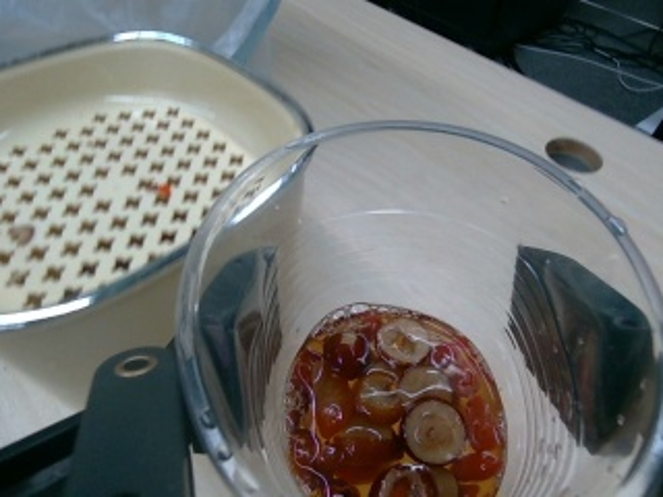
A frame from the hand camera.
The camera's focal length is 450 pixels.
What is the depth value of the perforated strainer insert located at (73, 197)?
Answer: I'd estimate 187 mm.
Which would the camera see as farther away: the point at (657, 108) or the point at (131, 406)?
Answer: Looks like the point at (657, 108).
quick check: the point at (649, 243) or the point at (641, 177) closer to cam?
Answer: The point at (649, 243), it seems.
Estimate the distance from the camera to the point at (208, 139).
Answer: It's about 214 mm away.
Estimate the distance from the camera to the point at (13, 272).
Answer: Somewhere near 163 mm.
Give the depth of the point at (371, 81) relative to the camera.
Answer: The camera is 449 mm from the point at (371, 81).
